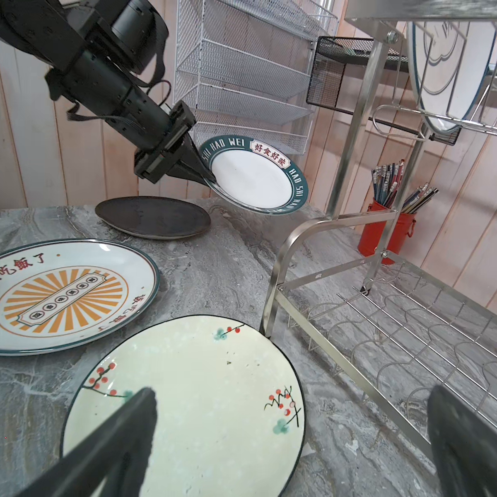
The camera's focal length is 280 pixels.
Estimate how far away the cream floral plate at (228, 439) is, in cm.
23.6
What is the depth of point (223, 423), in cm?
25.0
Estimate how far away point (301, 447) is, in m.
0.23
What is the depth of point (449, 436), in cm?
8.1
